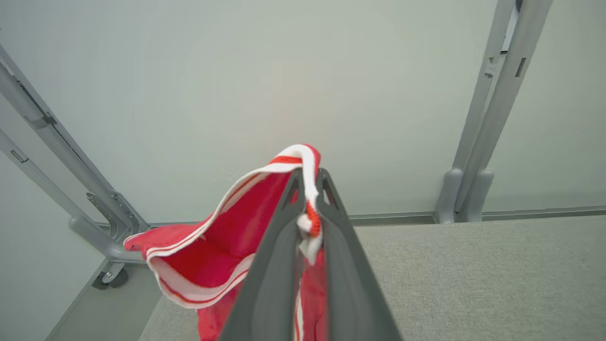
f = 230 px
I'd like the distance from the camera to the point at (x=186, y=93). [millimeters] 497
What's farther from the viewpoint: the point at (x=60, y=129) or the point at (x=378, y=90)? point at (x=60, y=129)
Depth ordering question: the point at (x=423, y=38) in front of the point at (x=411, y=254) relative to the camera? No
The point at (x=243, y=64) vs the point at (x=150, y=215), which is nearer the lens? point at (x=243, y=64)
